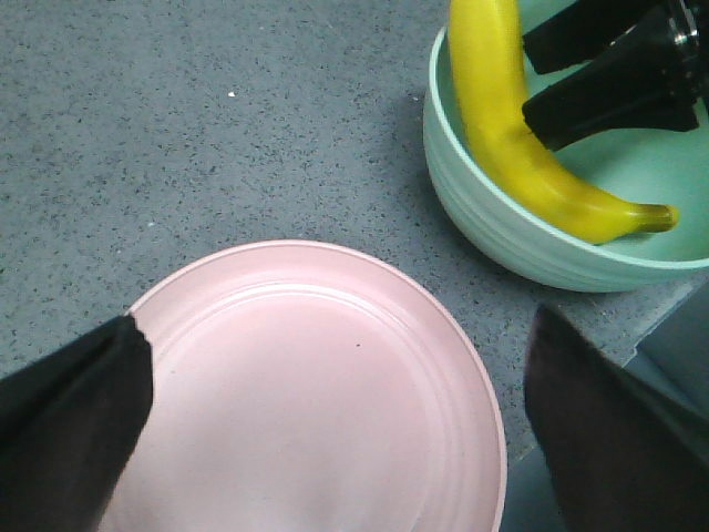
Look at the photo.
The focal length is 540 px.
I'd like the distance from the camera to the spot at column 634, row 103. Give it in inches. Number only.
9.3
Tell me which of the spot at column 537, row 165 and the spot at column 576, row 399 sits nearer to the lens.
spot at column 576, row 399
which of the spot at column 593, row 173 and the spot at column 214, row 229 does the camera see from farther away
spot at column 593, row 173
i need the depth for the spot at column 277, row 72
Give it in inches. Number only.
15.9
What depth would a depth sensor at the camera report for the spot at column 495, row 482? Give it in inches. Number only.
9.9
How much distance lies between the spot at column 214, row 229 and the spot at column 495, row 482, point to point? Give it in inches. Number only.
8.0
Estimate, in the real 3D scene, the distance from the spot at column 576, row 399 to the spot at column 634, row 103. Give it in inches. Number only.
7.5
